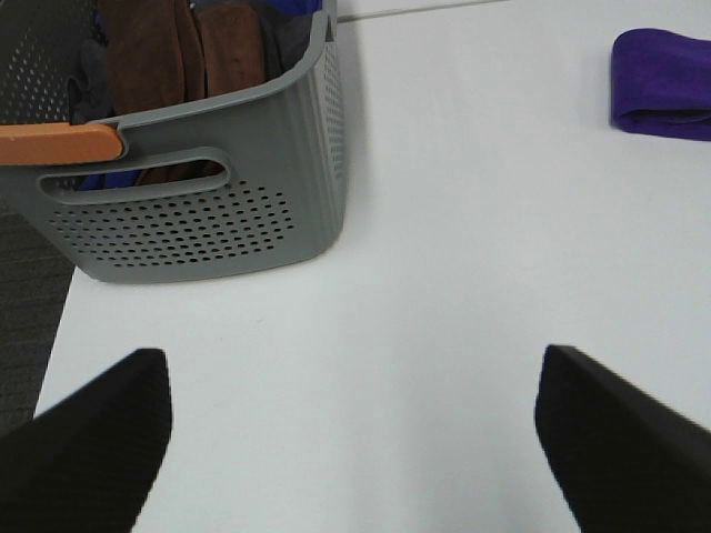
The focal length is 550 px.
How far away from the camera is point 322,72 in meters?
0.362

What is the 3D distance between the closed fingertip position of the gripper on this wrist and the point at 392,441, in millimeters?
275

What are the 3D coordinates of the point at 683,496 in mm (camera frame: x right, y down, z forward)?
(44, 34, 73)

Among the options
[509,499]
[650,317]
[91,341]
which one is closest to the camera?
[509,499]

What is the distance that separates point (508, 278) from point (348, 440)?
175mm

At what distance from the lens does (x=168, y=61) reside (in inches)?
18.53

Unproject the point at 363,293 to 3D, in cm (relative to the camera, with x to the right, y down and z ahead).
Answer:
(0.8, 4.2, 44.2)

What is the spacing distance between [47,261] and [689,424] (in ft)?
5.271

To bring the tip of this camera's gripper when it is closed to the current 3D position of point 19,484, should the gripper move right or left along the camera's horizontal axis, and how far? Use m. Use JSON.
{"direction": "left", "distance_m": 0.042}

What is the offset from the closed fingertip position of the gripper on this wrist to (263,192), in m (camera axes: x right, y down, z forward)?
(-0.061, -0.066, 0.253)

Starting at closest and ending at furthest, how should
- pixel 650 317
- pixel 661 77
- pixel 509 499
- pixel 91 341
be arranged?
pixel 509 499 → pixel 650 317 → pixel 91 341 → pixel 661 77

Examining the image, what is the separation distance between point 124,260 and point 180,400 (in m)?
0.117

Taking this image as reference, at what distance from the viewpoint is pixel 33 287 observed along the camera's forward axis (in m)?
1.407

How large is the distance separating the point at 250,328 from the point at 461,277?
0.173 m

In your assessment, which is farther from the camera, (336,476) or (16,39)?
(16,39)

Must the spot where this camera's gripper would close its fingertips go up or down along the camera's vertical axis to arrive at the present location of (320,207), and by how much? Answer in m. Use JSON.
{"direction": "up", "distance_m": 0.058}

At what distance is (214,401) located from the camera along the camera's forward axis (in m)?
0.406

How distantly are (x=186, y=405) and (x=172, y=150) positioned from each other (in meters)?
0.193

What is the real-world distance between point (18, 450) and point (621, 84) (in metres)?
0.556

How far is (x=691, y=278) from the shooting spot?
0.416m

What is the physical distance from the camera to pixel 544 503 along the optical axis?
342mm

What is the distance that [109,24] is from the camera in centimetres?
53.3

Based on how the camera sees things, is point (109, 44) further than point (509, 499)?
Yes

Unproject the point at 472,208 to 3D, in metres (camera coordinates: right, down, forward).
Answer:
(0.104, -0.030, 0.476)

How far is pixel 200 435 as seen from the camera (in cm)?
39.3

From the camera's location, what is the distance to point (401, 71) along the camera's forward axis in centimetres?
58.8
